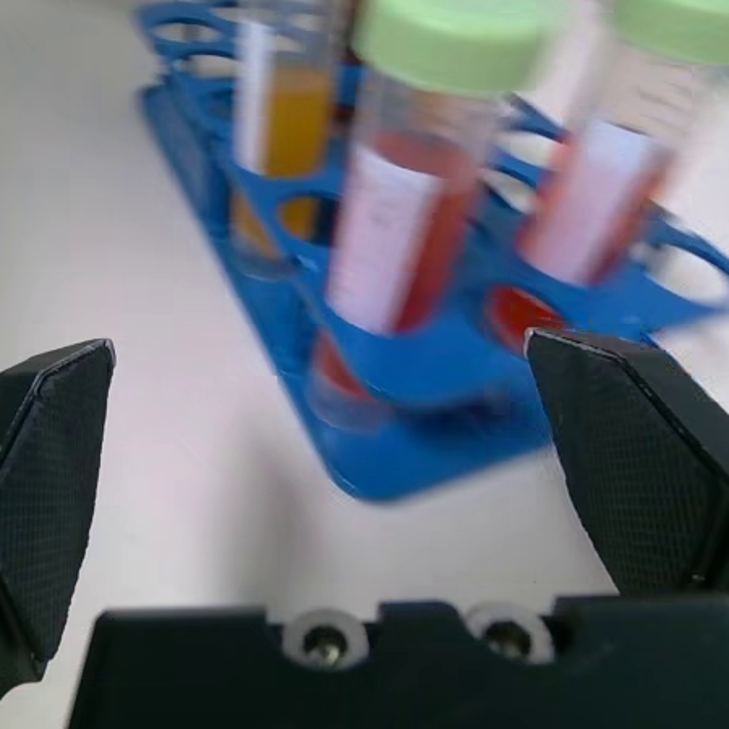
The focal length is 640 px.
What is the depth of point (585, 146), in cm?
16.0
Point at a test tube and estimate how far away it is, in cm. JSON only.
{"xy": [689, 18], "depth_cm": 12.7}
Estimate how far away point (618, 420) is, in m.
0.077
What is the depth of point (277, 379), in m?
0.196
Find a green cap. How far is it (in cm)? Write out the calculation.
Pixel: (459, 29)
Edges: (361, 10), (541, 46)
Span in the image = sqrt((541 - 361)^2 + (46 - 10)^2) = 184 px
Real span: about 3.2 cm
Depth = focal length * real span / span in the image = 640 * 3.2 / 184 = 11.1 cm
